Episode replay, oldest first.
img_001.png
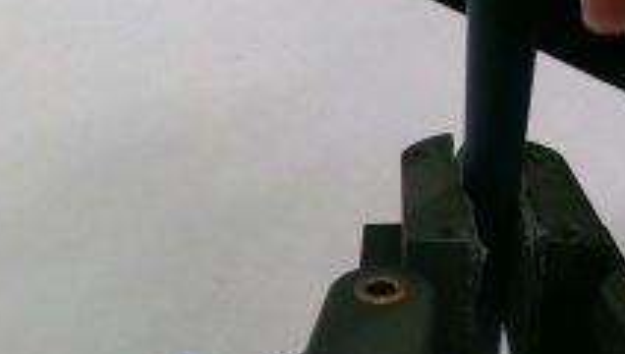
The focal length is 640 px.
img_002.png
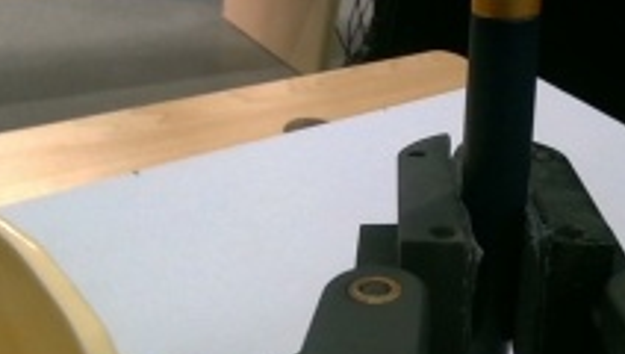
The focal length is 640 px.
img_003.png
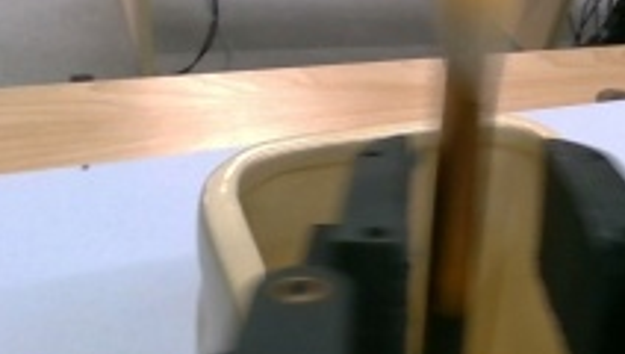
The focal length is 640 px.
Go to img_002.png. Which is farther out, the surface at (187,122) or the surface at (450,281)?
the surface at (187,122)
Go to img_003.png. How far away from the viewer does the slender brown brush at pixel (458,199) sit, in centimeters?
9.3 cm
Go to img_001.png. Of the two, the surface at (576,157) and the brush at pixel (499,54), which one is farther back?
the surface at (576,157)
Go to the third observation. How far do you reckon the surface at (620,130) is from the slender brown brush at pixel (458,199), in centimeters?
31.7 cm
